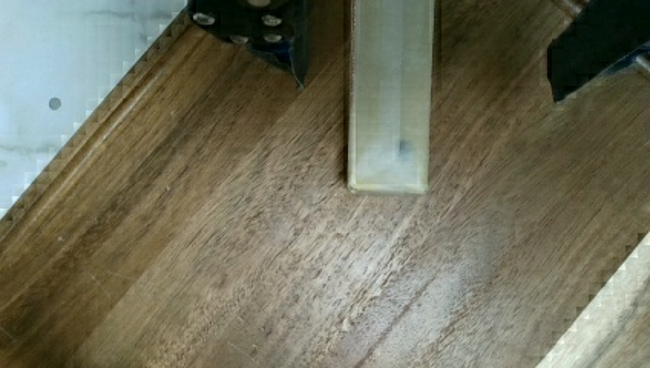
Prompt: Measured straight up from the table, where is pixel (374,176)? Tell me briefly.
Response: It's 1.3 in up.

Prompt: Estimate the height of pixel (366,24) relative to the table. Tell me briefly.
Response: Its height is 1.5 in.

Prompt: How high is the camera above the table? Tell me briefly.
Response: The camera is at 8.6 in.

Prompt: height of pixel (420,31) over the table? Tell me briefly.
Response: Its height is 1.5 in.

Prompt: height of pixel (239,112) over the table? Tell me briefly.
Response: Its height is 0.0 in.

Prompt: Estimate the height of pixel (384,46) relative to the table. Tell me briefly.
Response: It's 1.5 in up.

